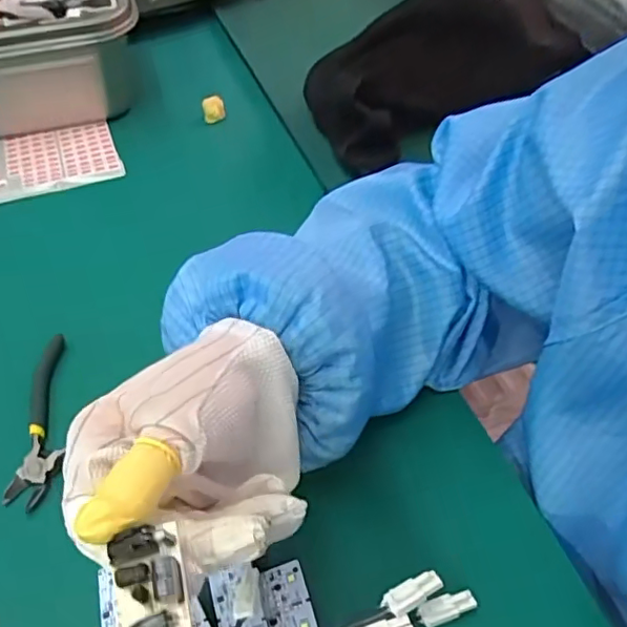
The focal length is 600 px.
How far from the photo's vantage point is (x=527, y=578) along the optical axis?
1.043 ft

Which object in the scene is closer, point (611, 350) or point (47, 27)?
point (611, 350)

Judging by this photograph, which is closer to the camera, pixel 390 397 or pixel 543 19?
pixel 390 397

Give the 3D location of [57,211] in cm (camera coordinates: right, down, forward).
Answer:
(-22.3, -8.6, 51.7)

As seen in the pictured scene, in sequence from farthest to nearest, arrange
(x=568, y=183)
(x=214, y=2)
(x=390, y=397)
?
1. (x=214, y=2)
2. (x=390, y=397)
3. (x=568, y=183)

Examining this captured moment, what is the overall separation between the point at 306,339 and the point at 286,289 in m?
0.022

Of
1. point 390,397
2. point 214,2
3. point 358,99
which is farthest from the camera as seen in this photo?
point 214,2

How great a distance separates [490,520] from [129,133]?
18.18 inches

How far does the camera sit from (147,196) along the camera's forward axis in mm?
552

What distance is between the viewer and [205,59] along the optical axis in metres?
0.629

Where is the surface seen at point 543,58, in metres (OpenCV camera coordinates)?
(0.179, -0.197, 0.556)

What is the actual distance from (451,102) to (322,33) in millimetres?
359

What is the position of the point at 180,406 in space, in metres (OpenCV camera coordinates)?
(-0.047, 0.033, 0.203)

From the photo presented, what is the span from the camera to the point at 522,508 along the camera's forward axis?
0.342 m

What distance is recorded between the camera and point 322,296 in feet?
0.819

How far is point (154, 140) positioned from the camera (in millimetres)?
578

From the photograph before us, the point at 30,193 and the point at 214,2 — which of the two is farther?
the point at 214,2

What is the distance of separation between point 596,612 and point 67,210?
485mm

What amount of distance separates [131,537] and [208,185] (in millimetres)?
443

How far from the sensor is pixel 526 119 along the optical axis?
33.5cm

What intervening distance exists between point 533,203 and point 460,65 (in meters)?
0.244

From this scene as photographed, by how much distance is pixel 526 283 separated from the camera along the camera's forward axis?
0.341 m

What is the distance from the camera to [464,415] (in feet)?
1.227
